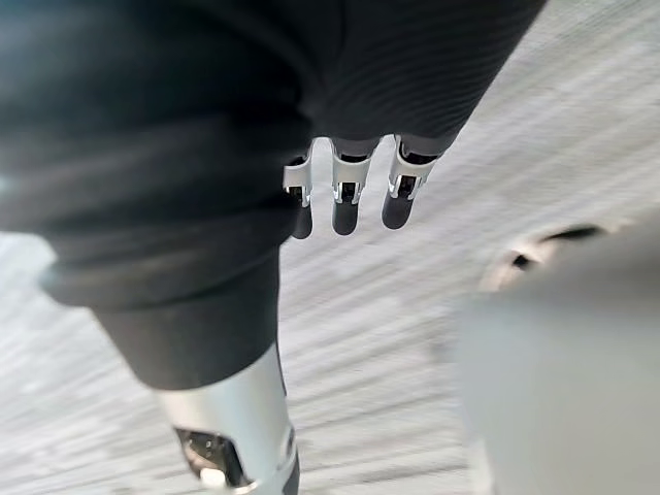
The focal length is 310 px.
quick q: the point at (x=126, y=231) farther from cam than the point at (x=578, y=419)? Reply YES or NO. Answer: NO
quick q: the point at (x=514, y=369) farther from cam than the point at (x=488, y=262)? Reply YES or NO. Answer: NO
quick q: the point at (x=529, y=86) farther from cam than the point at (x=539, y=343)? Reply YES or NO. Answer: YES
Depth estimate for the point at (x=621, y=255), please. Tell me briefly. Answer: Depth: 12.6 cm.
